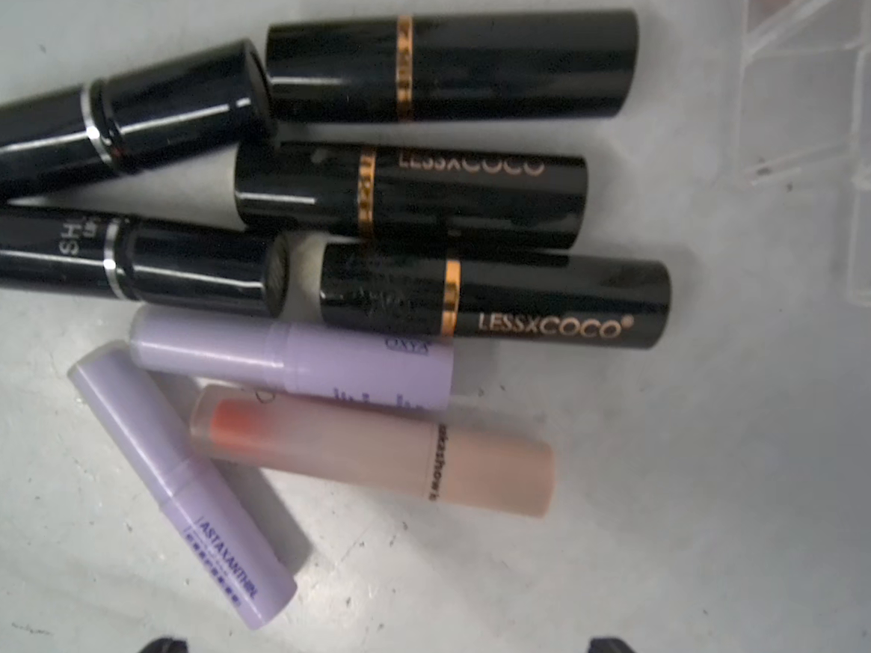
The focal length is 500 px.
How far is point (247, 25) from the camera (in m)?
0.126
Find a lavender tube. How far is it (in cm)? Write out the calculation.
Location: (189, 489)
Edges: (92, 354), (277, 612)
Apparent span = √((277 − 92)² + (612 − 354)²) = 317 px
Actual span ≈ 8.0 cm
Distance from the camera = focal length × actual span ÷ apparent span = 500 × 8.0 ÷ 317 = 12.6 cm
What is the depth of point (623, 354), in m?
0.132
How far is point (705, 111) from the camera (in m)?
0.121
